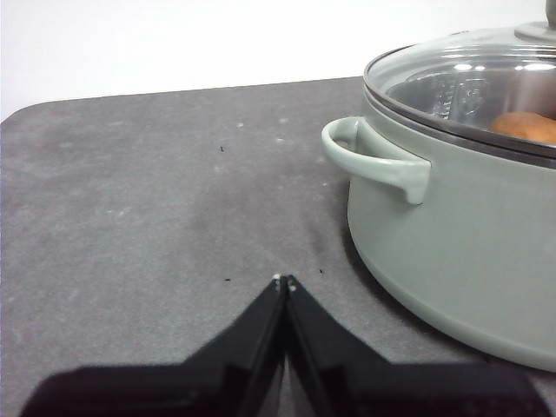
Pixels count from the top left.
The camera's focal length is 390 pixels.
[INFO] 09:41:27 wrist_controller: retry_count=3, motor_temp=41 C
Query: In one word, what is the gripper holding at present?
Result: Nothing
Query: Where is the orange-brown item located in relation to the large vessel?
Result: Inside the vessel
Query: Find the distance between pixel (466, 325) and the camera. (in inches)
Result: About 8.5 in
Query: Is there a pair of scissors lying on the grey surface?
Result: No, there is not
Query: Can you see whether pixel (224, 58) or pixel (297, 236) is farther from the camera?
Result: Pixel (224, 58)
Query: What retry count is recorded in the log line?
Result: The recorded retry count is 3.
